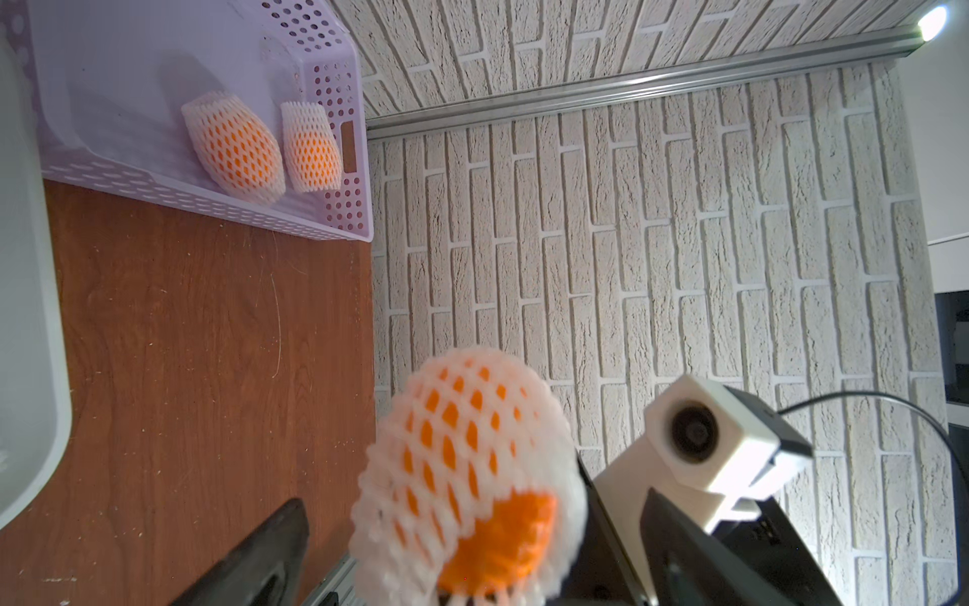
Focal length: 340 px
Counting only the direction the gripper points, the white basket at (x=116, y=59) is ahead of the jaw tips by 10.0 in.
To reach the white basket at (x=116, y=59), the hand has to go left.
